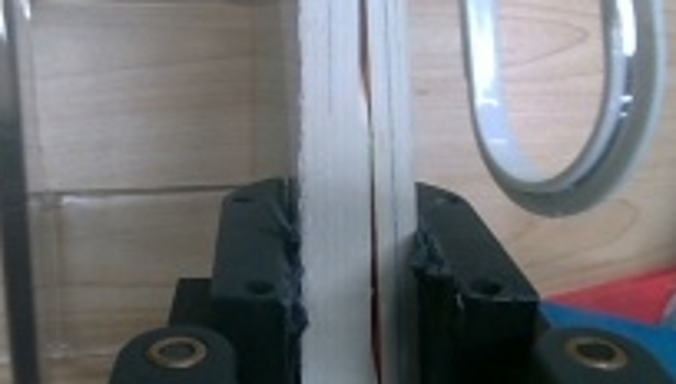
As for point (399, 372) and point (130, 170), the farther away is point (130, 170).
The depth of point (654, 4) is 9.6 centimeters.
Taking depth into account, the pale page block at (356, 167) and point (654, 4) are 4.3 centimeters apart.
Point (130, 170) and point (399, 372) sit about 13.0 centimeters from each other.
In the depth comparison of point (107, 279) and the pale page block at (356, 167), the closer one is the pale page block at (356, 167).
